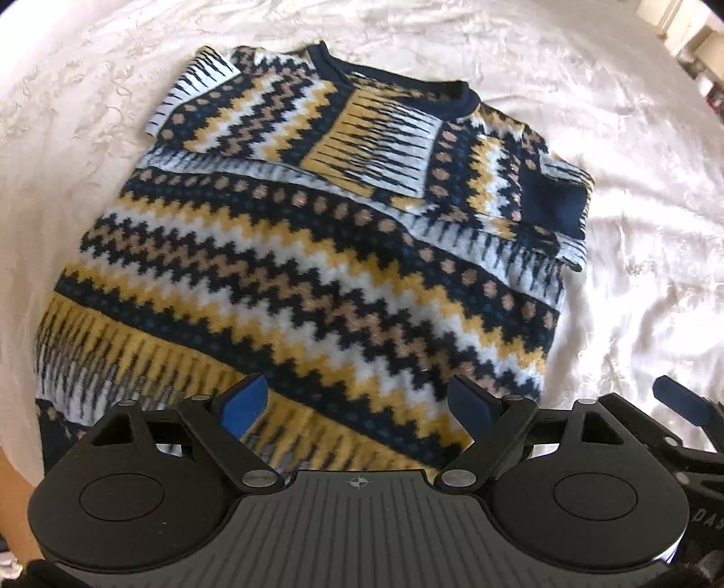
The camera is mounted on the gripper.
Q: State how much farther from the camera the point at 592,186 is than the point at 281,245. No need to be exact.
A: About 4 cm.
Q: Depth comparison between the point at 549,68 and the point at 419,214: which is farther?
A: The point at 549,68.
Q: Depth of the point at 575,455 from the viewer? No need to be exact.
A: About 6 cm.
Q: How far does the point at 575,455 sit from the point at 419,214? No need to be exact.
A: About 21 cm.
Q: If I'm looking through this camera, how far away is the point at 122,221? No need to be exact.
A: About 22 cm.
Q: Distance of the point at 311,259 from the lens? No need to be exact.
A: About 22 cm.
